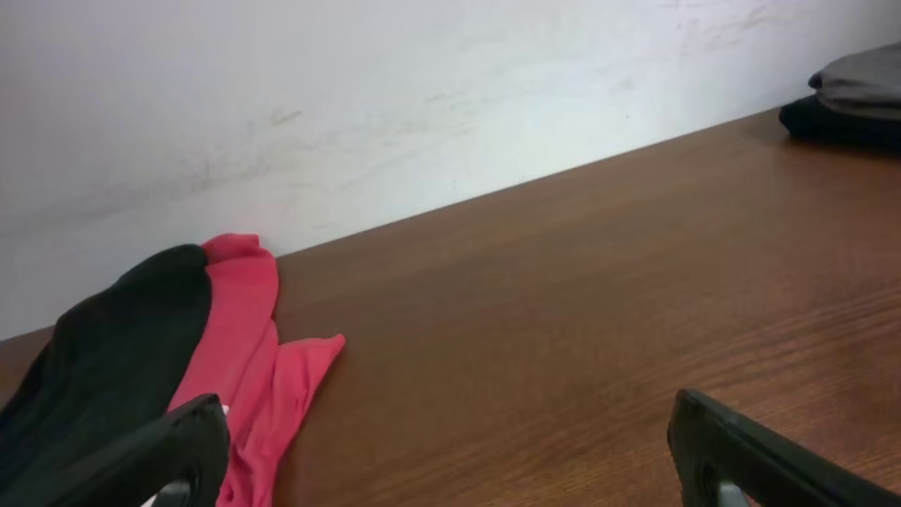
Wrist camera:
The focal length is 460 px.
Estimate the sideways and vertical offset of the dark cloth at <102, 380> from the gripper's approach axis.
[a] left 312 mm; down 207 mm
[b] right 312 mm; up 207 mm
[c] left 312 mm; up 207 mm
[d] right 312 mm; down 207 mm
a
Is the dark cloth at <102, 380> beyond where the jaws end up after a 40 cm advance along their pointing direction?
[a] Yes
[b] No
b
